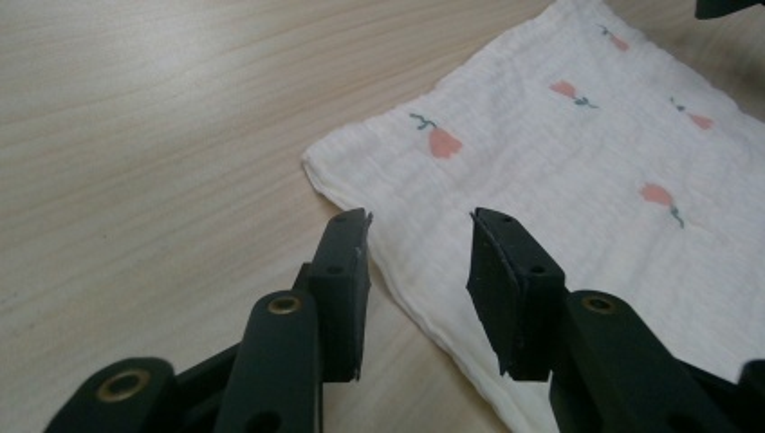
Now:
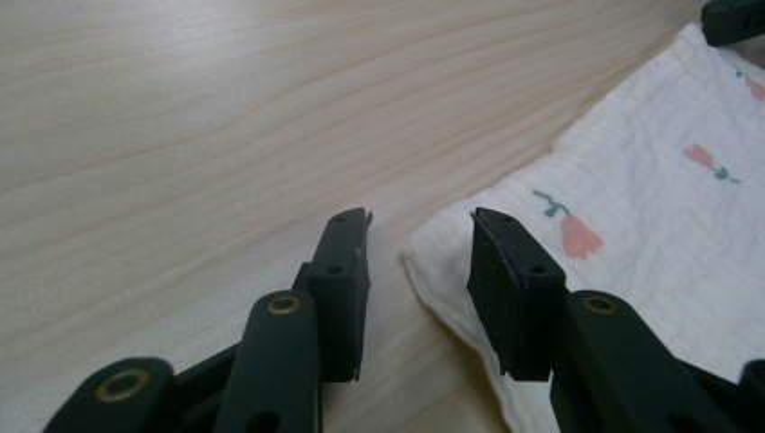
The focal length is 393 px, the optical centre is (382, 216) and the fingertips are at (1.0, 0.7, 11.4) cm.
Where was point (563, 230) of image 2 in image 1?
[431, 138]
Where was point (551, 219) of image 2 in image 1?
[421, 131]
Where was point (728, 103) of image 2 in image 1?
[595, 52]
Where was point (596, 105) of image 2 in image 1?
[474, 54]
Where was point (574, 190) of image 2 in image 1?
[443, 111]
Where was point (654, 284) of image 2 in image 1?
[509, 176]
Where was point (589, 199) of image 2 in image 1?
[454, 117]
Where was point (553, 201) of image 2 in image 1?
[424, 119]
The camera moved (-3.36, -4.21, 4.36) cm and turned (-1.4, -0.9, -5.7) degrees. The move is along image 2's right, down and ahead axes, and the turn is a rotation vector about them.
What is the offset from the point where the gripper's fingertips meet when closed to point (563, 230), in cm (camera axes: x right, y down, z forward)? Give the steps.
Match in image 1: (431, 138)
Lens distortion: small
Corrected for the turn = (431, 138) rotated by (1.4, 0.9, 5.7) degrees = (446, 133)
Disparity in x = 446 - 563 = -117 px
Pixels from centre = 446 - 382 = 64 px
Depth = (focal length * move right - pixels from centre * move ahead) / disparity = (393 * (-3.36) - 64 * 4.36) / (-117) = (-1320.48 - 279.04) / (-117) = -1599.52 / (-117) = 13.7 cm
Right of the camera = (x - centre x) * depth / focal length = (563 - 382) * 13.7 / 393 = 6.3 cm
Down from the camera = (y - centre y) * depth / focal length = (230 - 216) * 13.7 / 393 = 0.5 cm
From the fingertips = (right, down, depth) - fingertips = (6.3, 0.5, 13.7) - (1.0, 0.7, 11.4) = (5.3, -0.2, 2.3) cm
Between the fingers? no
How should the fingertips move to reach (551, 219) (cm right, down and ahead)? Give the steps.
Match in image 1: (421, 131)
Lens distortion: small
Corrected for the turn = (421, 131) rotated by (1.4, 0.9, 5.7) degrees = (436, 125)
Disparity in x = 436 - 551 = -115 px
Pixels from centre = 436 - 382 = 54 px
Depth = (focal length * move right - pixels from centre * move ahead) / disparity = (393 * (-3.36) - 54 * 4.36) / (-115) = (-1320.48 - 235.44) / (-115) = -1555.92 / (-115) = 13.5 cm
Right of the camera = (x - centre x) * depth / focal length = (551 - 382) * 13.5 / 393 = 5.8 cm
Down from the camera = (y - centre y) * depth / focal length = (219 - 216) * 13.5 / 393 = 0.1 cm
From the fingertips = (right, down, depth) - fingertips = (5.8, 0.1, 13.5) - (1.0, 0.7, 11.4) = (4.8, -0.6, 2.1) cm
Between the fingers? no
